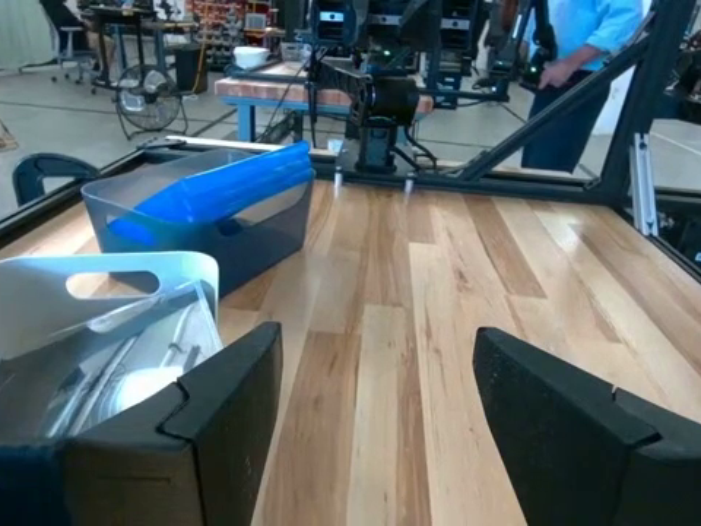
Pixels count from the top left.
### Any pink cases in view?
no

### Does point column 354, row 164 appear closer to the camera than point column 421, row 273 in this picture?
no

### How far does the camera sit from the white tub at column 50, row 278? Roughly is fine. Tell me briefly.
Looking through the camera, the white tub at column 50, row 278 is about 0.30 m away.

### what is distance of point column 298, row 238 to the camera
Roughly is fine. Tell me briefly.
The distance from the camera to point column 298, row 238 is 0.52 m.

